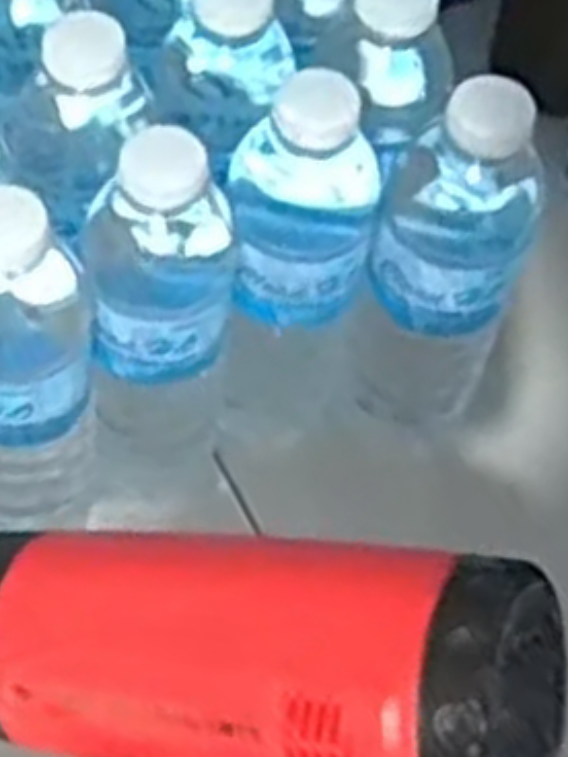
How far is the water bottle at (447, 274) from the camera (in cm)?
63.3
